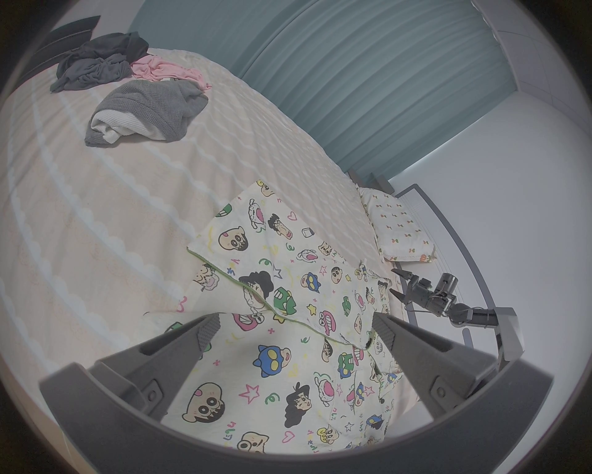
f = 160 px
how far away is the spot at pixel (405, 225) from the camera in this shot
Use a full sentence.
The spot at pixel (405, 225) appears at a camera distance of 921 mm.

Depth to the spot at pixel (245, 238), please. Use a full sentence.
The depth of the spot at pixel (245, 238) is 241 mm.

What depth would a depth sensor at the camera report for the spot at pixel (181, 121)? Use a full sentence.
From the lens, the spot at pixel (181, 121) is about 221 mm away.

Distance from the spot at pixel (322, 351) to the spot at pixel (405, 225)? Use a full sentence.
The distance of the spot at pixel (405, 225) from the spot at pixel (322, 351) is about 1002 mm.

